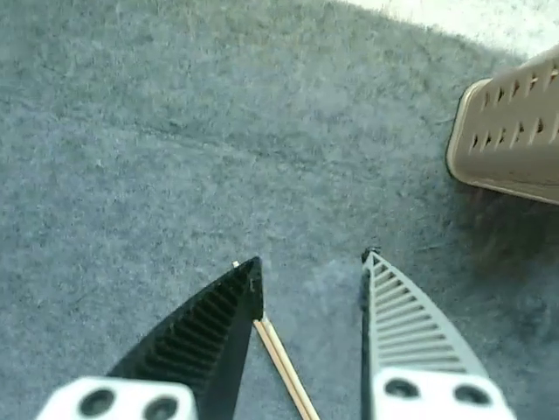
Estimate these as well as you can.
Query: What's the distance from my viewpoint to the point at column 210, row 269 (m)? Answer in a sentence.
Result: The point at column 210, row 269 is at a depth of 0.281m.
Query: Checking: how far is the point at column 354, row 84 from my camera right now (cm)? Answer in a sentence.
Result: Looking through the camera, the point at column 354, row 84 is about 27.2cm away.
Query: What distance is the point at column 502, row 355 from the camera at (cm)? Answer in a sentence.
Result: In camera coordinates, the point at column 502, row 355 has a depth of 28.2cm.
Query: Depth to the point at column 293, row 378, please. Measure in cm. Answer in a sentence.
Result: Along the camera's viewing axis, the point at column 293, row 378 is 28.6cm out.
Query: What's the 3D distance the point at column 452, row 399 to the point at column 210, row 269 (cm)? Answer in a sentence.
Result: The distance of the point at column 452, row 399 from the point at column 210, row 269 is about 22.5cm.
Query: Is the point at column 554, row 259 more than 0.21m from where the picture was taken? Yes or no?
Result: Yes
